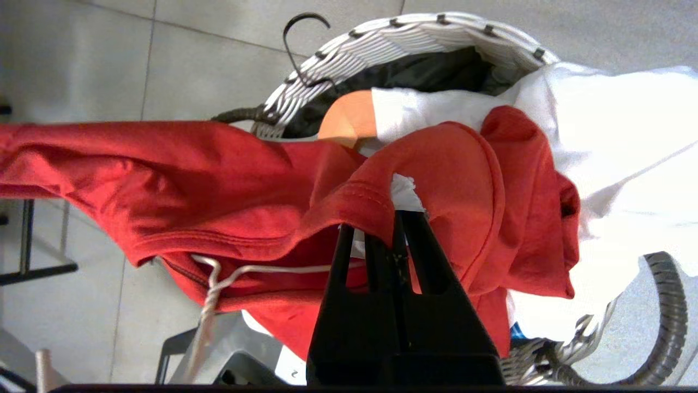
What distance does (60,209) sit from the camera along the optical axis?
1.10m

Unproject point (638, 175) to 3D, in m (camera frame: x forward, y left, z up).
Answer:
(0.227, -0.187, 0.015)

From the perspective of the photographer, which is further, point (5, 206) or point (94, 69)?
point (5, 206)

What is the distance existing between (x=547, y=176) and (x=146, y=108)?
38.19 inches

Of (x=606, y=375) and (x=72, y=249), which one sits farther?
(x=72, y=249)

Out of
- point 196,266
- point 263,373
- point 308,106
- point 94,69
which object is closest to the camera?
point 196,266

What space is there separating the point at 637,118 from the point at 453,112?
0.12 m

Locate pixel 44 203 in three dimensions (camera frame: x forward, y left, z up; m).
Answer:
(1.137, 1.007, -0.019)

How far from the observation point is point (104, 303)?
107.7cm

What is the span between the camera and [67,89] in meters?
1.01

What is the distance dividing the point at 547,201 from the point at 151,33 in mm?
976

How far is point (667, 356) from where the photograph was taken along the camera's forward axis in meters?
0.20

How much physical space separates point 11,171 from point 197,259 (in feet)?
0.45

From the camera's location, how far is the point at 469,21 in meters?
0.26

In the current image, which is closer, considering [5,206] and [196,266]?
[196,266]

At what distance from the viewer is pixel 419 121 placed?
0.927 ft

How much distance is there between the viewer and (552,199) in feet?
0.64

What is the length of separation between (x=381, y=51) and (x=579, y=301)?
267 mm

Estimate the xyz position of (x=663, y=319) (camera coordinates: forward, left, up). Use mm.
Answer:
(204, -183, -71)

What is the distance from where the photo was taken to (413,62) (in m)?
0.34

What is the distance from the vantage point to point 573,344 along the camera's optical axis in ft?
0.91

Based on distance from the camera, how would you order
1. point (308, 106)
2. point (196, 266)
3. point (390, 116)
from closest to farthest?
point (196, 266), point (390, 116), point (308, 106)

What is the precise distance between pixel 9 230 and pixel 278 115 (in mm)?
1444
